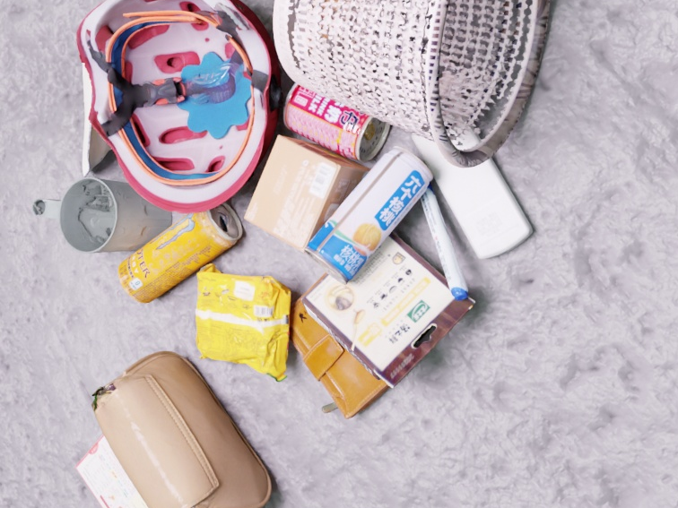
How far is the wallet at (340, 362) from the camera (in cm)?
84.8
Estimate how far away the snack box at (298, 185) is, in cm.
83.6
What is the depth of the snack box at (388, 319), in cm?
79.3
